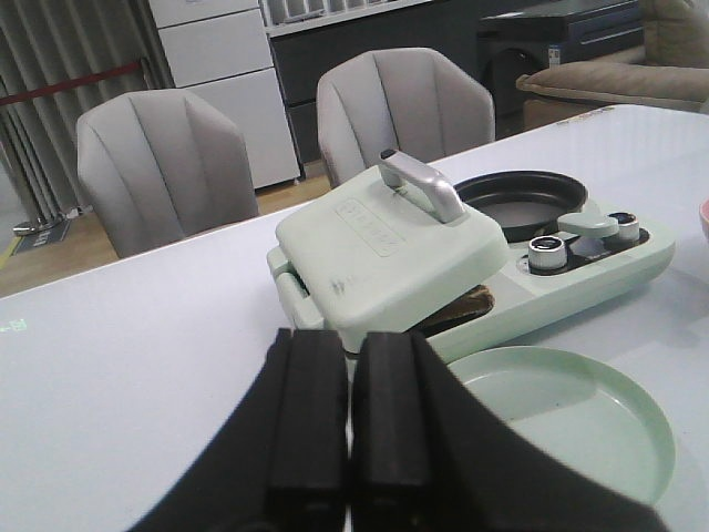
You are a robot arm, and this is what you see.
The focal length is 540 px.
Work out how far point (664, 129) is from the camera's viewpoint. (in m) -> Approximately 0.962 m
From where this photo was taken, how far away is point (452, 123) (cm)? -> Approximately 146.2 cm
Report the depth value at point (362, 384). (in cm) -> Approximately 10.1 cm
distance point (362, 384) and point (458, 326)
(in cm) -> Approximately 36.5 cm
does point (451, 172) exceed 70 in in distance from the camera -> No
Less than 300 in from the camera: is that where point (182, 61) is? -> Yes
